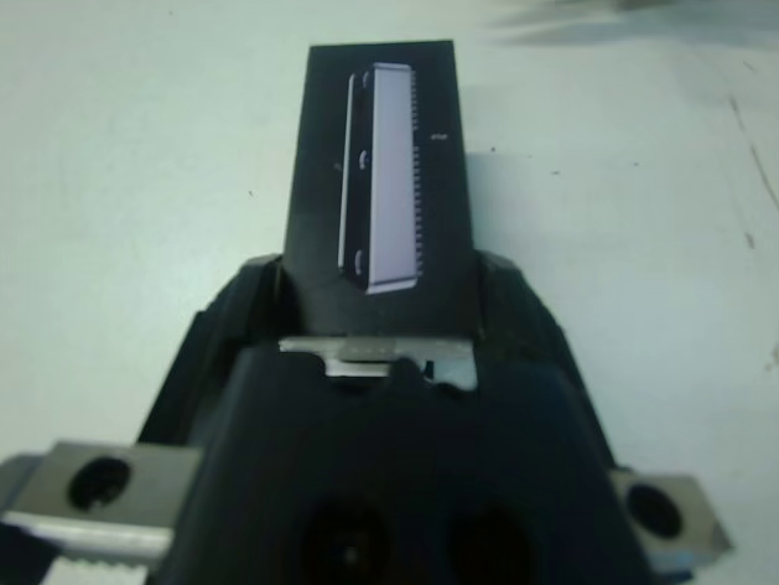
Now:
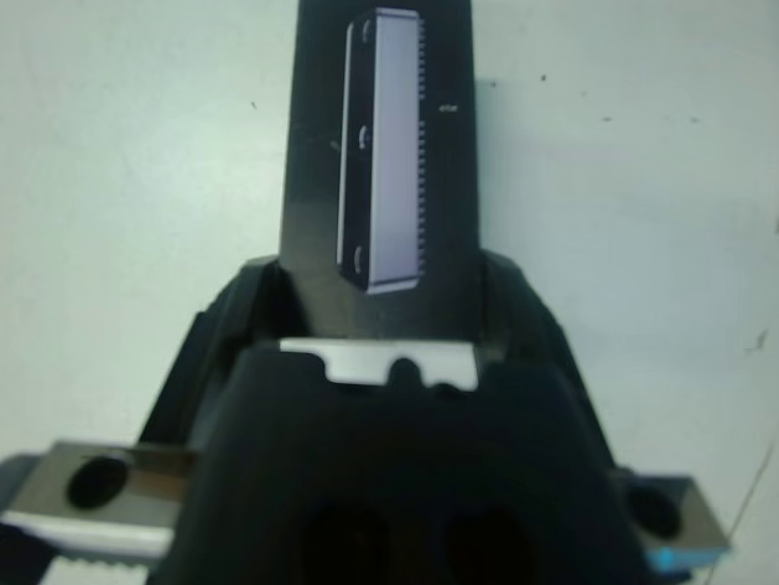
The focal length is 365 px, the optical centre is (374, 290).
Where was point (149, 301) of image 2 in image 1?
[134, 379]
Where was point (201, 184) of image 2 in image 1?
[197, 262]
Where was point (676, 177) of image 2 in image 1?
[632, 211]
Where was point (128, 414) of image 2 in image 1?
hidden
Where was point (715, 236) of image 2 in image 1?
[688, 257]
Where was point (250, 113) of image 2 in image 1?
[245, 202]
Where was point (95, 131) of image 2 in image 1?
[109, 229]
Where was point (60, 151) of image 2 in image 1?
[74, 248]
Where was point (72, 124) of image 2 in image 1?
[90, 225]
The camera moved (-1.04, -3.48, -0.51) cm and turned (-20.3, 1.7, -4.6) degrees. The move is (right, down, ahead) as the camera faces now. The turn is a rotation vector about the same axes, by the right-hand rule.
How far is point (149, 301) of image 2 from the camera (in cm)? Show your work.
Same point in image 1: (134, 379)
Lens distortion: small
With the camera's turn undone = (134, 379) rotated by (20.3, -1.7, 4.6) degrees = (120, 228)
Shift in y = 228 - 301 = -73 px
Pixels from centre = 228 - 290 = -62 px
Depth = (focal length × move down - pixels from centre × move ahead) / shift = (365 × (-3.48) - (-62) × (-0.51)) / (-73) = (-1270.2 - 31.62) / (-73) = -1301.82 / (-73) = 17.8 cm
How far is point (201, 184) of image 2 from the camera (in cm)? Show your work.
Same point in image 1: (197, 262)
Lens distortion: small
With the camera's turn undone = (197, 262) rotated by (20.3, -1.7, 4.6) degrees = (172, 103)
Shift in y = 103 - 184 = -81 px
Pixels from centre = 103 - 290 = -187 px
Depth = (focal length × move down - pixels from centre × move ahead) / shift = (365 × (-3.48) - (-187) × (-0.51)) / (-81) = (-1270.2 - 95.37) / (-81) = -1365.57 / (-81) = 16.9 cm
